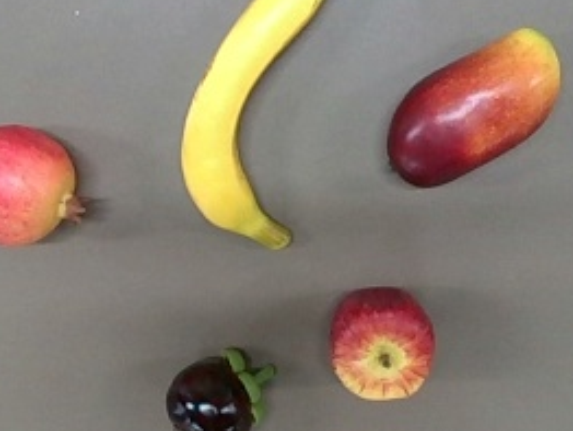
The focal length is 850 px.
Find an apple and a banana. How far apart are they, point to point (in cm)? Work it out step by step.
Apple: at (381, 342), depth ≈ 52.4 cm
Banana: at (217, 114), depth ≈ 52.9 cm
Offset across the image ≈ 17.4 cm
Depth offset = 52.9 − 52.4 = 0.5 cm
Distance = √(offset across the image² + depth offset²) = √(17.4² + 0.5²) = 17.4 cm
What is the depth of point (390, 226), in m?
0.57
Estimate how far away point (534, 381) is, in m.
0.58
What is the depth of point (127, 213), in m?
0.58
